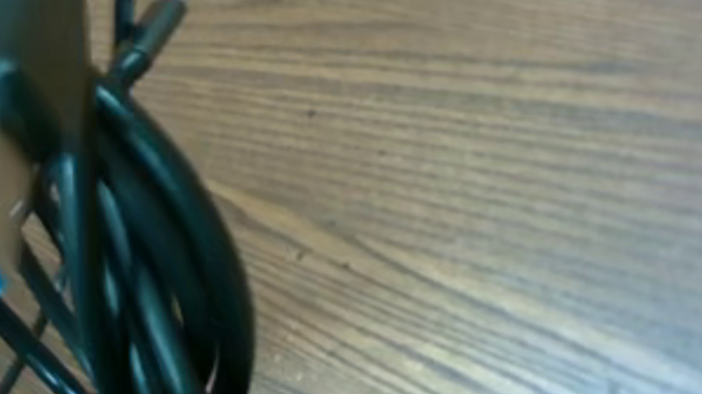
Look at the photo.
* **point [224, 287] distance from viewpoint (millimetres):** 96
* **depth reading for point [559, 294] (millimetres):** 320
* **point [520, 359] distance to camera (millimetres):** 311
